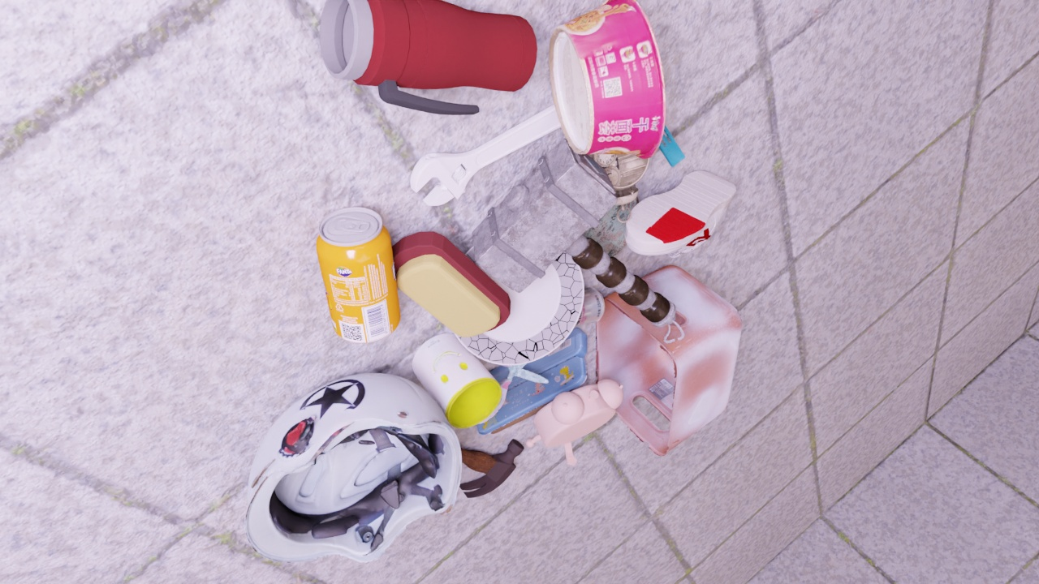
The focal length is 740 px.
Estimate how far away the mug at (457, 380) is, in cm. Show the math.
Edges: (428, 339), (487, 419)
Real size across the view: about 13.3 cm
Size in pixels = sqrt((487 - 428)^2 + (419 - 339)^2) = 99 px
Depth = focal length * real size / size in pixels = 740 * 13.3 / 99 = 99.4 cm
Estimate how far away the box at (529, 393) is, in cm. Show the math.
Edges: (477, 425), (586, 370)
Real size across the view: about 19.2 cm
Size in pixels = sqrt((586 - 477)^2 + (425 - 370)^2) = 122 px
Depth = focal length * real size / size in pixels = 740 * 19.2 / 122 = 116.5 cm
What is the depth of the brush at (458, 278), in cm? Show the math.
Edges: (397, 241), (496, 327)
Real size across the view: about 15.8 cm
Size in pixels = sqrt((496 - 397)^2 + (327 - 241)^2) = 131 px
Depth = focal length * real size / size in pixels = 740 * 15.8 / 131 = 89.3 cm
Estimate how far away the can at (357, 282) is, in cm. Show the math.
Edges: (349, 207), (366, 342)
Real size across the view: about 15.2 cm
Size in pixels = sqrt((366 - 349)^2 + (342 - 207)^2) = 136 px
Depth = focal length * real size / size in pixels = 740 * 15.2 / 136 = 82.7 cm
